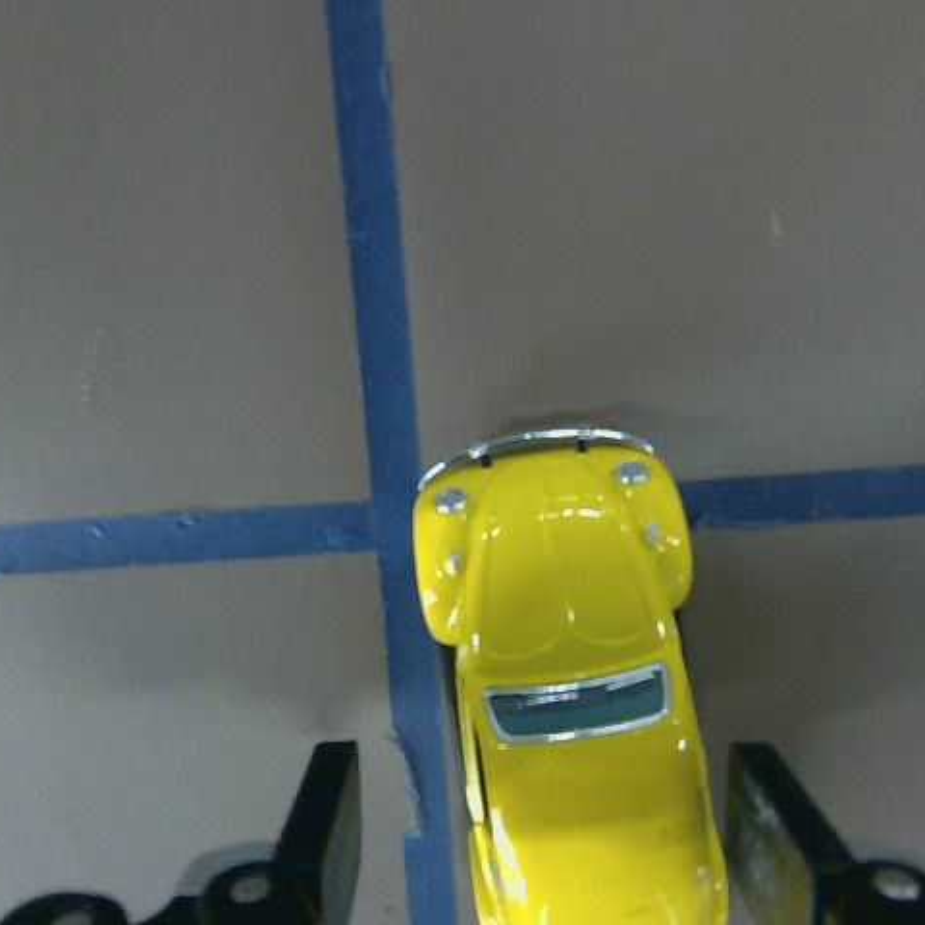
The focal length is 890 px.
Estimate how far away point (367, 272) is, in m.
0.164
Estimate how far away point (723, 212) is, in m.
0.164
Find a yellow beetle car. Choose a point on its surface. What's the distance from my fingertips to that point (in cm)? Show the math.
Where the fingertips would meet: at (540, 785), depth ~ 16.0 cm
Yellow beetle car: at (559, 636), depth ~ 14.0 cm
Ahead = object depth - fingertip depth = 14.0 - 16.0 = -2.0 cm
Right of the fingertips ~ 0.1 cm
Down from the fingertips ~ -3.1 cm
Straight-line distance = sqrt(ahead**2 + right**2 + down**2) = sqrt((-2.0)**2 + 0.1**2 + (-3.1)**2) = 3.7 cm
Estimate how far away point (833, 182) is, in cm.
16.3
